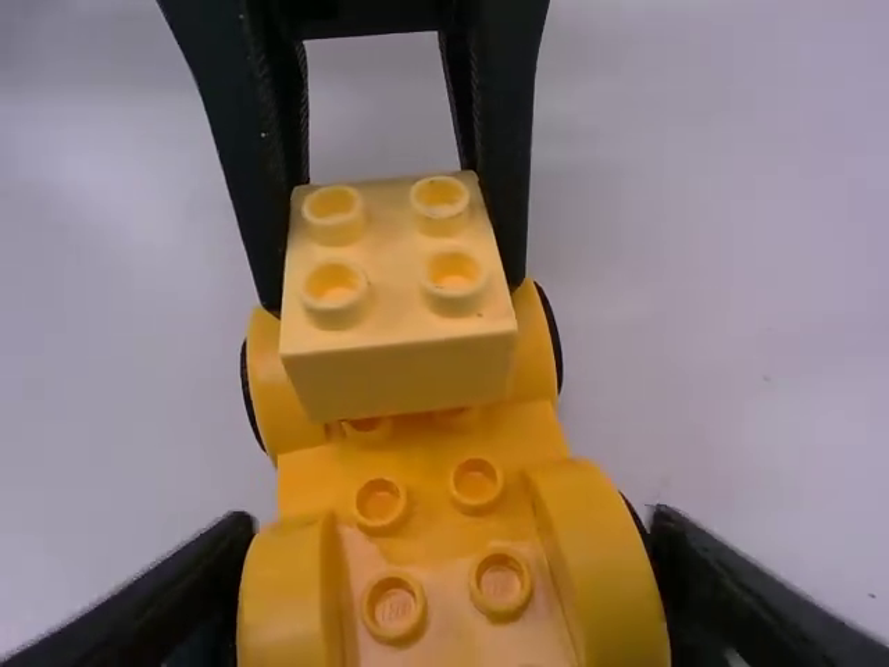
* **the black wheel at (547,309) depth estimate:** 10.7 centimeters.
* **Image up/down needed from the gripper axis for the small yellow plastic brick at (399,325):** Up.
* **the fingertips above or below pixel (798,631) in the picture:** Above.
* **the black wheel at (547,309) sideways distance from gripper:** Right: 1.9 centimeters.
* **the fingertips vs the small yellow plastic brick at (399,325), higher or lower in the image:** Lower.
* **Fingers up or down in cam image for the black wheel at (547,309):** Up.
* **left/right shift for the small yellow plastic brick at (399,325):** Left: 0.7 centimeters.
